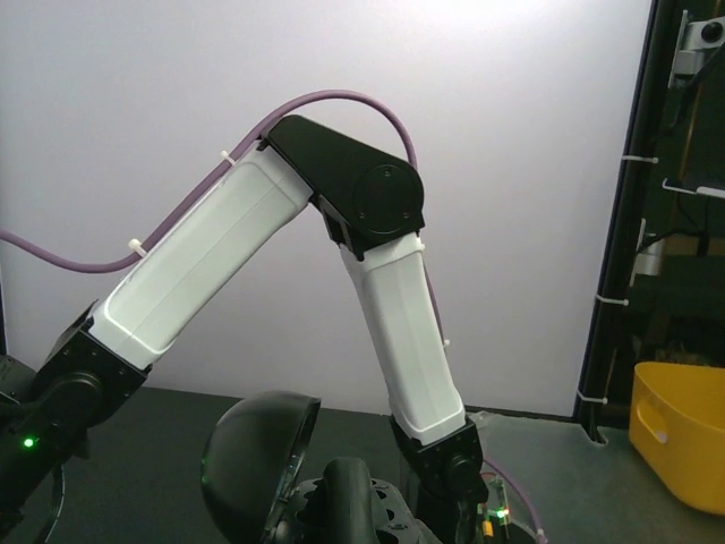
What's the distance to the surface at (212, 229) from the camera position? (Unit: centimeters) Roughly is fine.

34

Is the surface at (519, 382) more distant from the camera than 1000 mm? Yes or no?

no

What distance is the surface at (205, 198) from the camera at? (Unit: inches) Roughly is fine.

13

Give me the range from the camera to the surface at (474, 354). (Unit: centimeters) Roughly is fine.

81

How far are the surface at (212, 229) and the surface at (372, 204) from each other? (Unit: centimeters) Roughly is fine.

11

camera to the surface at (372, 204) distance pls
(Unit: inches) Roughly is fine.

14

